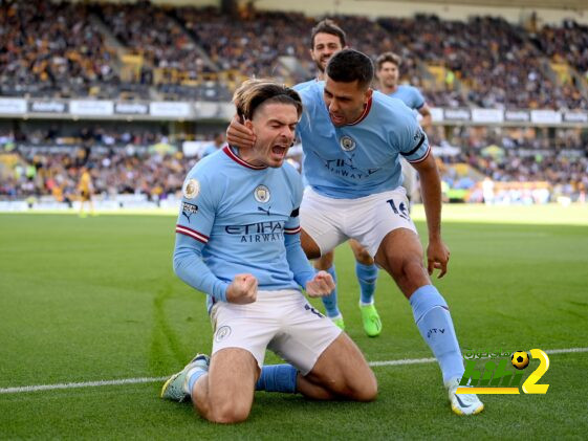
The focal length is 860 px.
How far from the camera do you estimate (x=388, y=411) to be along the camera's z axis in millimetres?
4501

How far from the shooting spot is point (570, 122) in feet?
177

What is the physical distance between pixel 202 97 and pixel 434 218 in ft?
135

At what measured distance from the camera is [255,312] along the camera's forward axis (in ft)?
15.3

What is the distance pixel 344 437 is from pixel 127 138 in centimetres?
4390

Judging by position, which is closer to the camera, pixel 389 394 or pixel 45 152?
pixel 389 394

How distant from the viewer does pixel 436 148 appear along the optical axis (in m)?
50.7

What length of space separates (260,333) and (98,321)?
3.51m

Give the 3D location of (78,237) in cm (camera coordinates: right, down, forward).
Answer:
(-499, 39, 1978)

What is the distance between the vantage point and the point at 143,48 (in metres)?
47.4

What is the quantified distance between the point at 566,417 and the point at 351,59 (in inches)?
89.5

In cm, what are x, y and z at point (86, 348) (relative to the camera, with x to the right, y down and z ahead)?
(-154, 95, 637)

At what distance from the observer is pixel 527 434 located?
400cm

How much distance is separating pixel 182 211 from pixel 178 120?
4386 centimetres

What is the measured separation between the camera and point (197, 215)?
4596 millimetres

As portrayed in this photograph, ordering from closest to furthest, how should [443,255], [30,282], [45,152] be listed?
1. [443,255]
2. [30,282]
3. [45,152]

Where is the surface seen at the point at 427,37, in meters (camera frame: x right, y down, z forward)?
(8.57, -11.81, 55.37)

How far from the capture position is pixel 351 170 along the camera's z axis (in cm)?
588

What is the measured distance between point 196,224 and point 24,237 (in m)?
16.0

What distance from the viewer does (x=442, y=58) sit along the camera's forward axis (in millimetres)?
54507

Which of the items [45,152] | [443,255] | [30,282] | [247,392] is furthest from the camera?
[45,152]

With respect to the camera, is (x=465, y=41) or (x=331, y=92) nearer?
(x=331, y=92)
